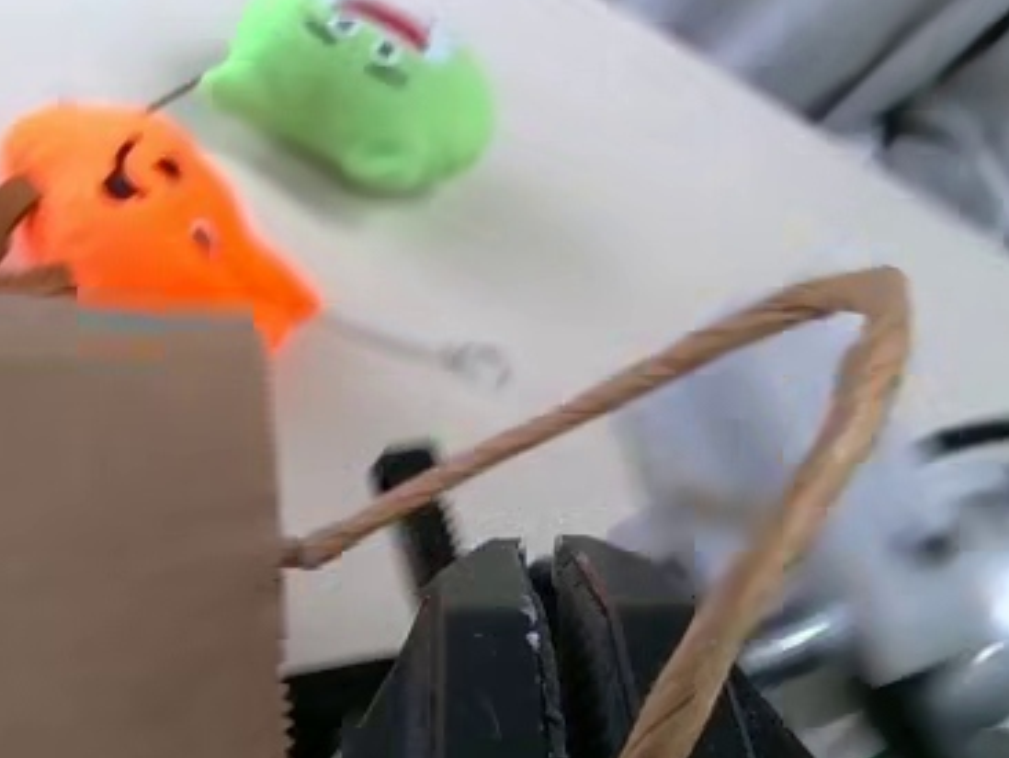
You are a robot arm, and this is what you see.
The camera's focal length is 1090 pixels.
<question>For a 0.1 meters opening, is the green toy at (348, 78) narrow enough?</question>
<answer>Yes.</answer>
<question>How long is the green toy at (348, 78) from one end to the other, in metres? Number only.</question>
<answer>0.094</answer>
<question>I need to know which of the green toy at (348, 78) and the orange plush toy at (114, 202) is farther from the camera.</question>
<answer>green toy</answer>
